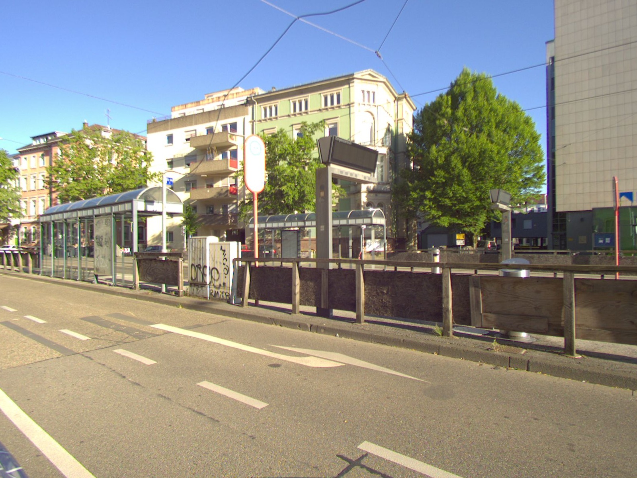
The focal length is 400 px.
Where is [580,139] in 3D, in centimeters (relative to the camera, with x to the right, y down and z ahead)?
(2151, -800, 3396)

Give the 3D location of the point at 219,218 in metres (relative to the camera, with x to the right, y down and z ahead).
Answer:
(-10.13, -2.06, 40.16)

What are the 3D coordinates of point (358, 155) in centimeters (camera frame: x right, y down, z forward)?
(77, -159, 787)

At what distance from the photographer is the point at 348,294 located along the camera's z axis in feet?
22.1

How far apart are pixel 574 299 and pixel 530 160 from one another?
3146 cm

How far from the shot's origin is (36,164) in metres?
56.7

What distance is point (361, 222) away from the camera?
18934 mm

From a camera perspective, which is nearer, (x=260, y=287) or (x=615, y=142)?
(x=260, y=287)

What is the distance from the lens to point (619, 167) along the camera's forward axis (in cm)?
3239

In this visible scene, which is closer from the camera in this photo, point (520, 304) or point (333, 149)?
point (520, 304)

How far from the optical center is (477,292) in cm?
541

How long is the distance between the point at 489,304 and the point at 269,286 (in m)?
4.14

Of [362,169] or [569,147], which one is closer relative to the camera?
[362,169]

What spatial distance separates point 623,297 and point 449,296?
1.86 meters

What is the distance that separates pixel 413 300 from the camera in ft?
19.6

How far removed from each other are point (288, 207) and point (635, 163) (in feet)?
88.2

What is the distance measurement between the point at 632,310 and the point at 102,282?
14666 mm

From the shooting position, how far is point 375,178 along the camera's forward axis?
328 inches

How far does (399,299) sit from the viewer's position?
614 cm

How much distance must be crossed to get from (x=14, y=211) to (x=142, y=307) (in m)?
56.8

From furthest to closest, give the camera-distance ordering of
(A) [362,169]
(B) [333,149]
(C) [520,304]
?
1. (A) [362,169]
2. (B) [333,149]
3. (C) [520,304]

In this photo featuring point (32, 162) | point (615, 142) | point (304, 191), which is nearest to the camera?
point (304, 191)

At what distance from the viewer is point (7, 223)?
182ft
